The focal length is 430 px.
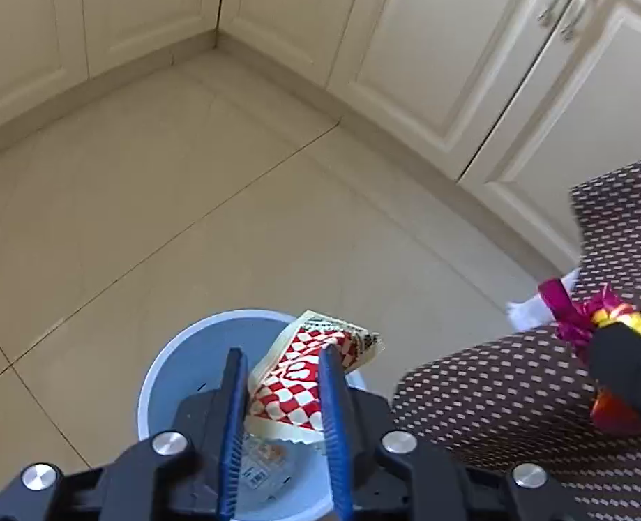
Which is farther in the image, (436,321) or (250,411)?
(436,321)

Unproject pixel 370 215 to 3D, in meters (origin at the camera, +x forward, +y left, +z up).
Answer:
(0.960, -0.114, 0.100)

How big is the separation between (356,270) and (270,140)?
1.298 feet

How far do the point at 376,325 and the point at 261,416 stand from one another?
71.3 centimetres

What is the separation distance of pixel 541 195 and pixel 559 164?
0.092 m

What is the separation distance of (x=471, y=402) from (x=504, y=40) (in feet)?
2.283

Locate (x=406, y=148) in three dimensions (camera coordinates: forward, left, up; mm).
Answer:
(1023, -217, 275)

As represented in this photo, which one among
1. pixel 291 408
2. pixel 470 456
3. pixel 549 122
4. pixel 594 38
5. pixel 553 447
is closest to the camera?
pixel 291 408

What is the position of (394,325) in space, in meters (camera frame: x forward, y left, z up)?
(0.823, -0.145, -0.126)

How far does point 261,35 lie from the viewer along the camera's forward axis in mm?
1051

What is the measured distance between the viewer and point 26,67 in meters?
0.682

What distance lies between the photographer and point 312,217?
2.997ft

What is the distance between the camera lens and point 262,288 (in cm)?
78.8

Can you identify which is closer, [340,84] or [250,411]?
[250,411]

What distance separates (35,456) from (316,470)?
436mm

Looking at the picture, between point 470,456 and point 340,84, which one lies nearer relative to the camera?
point 470,456

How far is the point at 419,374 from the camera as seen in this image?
39.8cm

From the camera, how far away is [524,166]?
0.840 meters

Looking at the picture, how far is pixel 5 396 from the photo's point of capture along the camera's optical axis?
53.9cm

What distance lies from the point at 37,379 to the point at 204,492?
0.688 meters

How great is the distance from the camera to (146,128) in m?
0.930

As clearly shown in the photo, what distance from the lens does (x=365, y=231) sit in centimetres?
93.0

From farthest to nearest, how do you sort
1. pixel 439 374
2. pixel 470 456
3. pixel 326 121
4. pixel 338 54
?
pixel 326 121 > pixel 338 54 > pixel 439 374 > pixel 470 456
